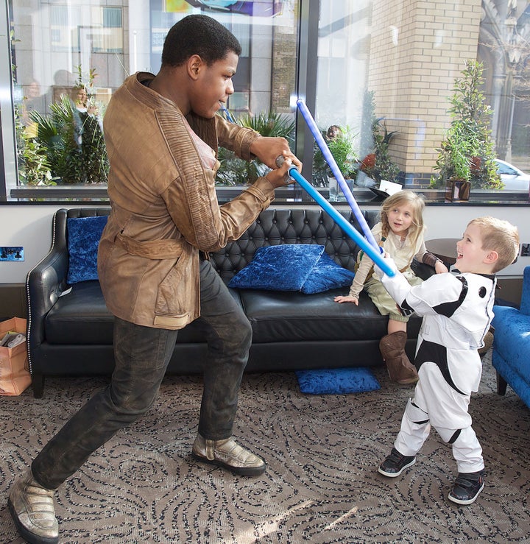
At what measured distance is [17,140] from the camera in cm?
396

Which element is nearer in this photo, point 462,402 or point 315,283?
point 462,402

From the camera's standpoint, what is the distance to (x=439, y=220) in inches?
161

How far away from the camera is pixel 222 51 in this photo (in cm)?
167

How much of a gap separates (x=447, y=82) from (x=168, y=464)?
3.44 metres

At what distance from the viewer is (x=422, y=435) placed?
2299 millimetres

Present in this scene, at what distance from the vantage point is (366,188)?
437 cm

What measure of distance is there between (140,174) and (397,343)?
1847 mm

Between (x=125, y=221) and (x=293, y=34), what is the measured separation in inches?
114

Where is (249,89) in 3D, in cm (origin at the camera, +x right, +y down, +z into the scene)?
(-11, -132, 421)

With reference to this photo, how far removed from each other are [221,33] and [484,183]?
336 centimetres

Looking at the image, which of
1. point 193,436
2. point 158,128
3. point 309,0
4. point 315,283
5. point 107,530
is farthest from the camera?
point 309,0

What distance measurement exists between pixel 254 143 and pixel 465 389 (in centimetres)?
118

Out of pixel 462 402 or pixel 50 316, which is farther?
pixel 50 316

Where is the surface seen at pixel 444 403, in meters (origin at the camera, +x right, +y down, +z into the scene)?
(0.66, 0.48, 2.14)

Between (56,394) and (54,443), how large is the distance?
1155 millimetres

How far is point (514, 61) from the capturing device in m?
4.45

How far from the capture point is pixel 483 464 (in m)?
2.25

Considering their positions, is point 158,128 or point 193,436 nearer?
point 158,128

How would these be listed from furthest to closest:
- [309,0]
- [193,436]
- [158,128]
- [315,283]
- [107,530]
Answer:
[309,0]
[315,283]
[193,436]
[107,530]
[158,128]

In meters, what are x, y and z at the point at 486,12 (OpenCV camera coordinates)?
(1.65, -1.93, 4.32)

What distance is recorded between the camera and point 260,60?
13.7 ft

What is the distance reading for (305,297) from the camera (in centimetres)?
320
